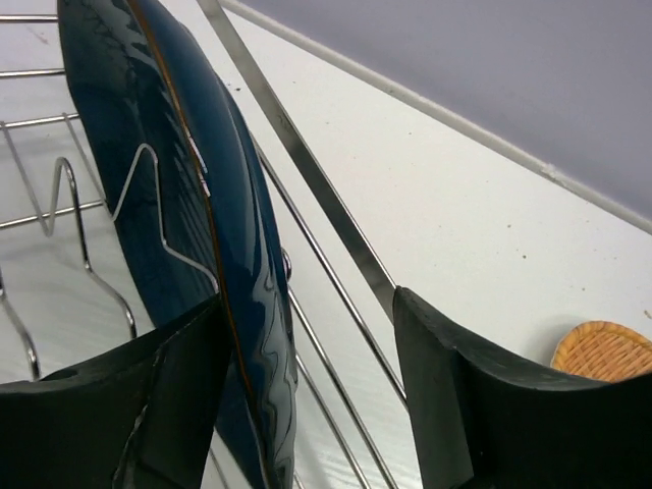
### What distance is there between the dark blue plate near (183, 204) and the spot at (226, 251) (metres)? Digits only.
0.068

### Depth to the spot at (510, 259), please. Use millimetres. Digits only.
353

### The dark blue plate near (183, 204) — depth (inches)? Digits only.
5.9

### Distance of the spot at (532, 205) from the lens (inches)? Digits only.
15.8

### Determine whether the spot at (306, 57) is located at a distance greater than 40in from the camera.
No.

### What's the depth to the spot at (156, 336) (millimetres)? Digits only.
99

